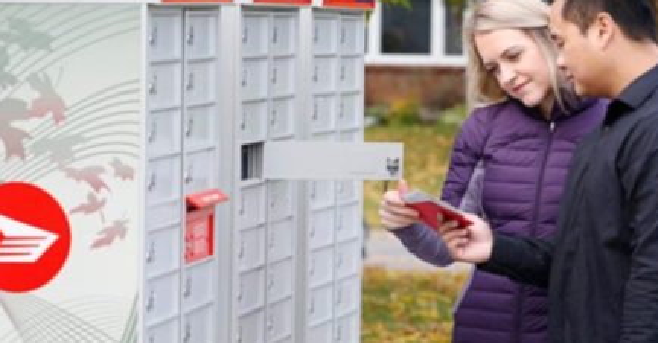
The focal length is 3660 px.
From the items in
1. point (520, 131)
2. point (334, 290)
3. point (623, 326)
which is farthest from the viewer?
point (334, 290)

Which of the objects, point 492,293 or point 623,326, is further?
point 492,293

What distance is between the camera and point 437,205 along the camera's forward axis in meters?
8.53

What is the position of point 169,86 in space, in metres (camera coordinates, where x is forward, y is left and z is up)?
(8.61, 0.37, 0.20)

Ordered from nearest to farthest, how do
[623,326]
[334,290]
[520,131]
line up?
[623,326] → [520,131] → [334,290]

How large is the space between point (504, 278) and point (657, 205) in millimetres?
1762

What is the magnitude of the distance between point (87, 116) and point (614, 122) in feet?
4.16

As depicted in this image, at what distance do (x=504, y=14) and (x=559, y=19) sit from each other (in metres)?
1.03

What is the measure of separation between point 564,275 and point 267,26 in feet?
6.28

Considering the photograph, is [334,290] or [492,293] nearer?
[492,293]

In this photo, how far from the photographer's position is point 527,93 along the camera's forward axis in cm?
913

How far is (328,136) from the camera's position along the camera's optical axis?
10861mm

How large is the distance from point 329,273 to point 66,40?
9.25 feet

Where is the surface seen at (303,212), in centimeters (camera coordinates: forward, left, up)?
(1059, 7, -12)

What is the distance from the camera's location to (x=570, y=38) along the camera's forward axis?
316 inches

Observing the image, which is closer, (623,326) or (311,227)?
(623,326)

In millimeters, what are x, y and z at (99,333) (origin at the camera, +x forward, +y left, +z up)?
(8479, 531, -374)

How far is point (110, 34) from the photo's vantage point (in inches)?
329

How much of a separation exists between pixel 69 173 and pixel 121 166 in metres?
0.16

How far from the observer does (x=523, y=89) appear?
913 cm

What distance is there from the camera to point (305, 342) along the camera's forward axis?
10845mm

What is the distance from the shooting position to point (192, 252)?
898 centimetres

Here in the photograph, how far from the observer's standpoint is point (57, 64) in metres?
8.48
